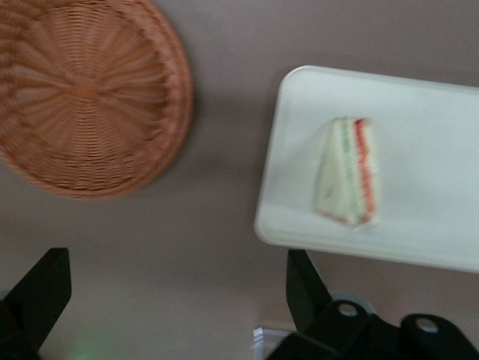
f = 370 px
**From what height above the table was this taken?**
50.5 cm

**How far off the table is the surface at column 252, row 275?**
0.0 cm

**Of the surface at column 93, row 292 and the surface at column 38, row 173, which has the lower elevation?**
The surface at column 93, row 292

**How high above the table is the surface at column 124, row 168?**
2.8 cm

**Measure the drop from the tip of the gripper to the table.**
36.3 cm

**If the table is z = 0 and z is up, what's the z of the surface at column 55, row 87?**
1.6 cm

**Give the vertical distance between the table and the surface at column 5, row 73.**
1.9 cm

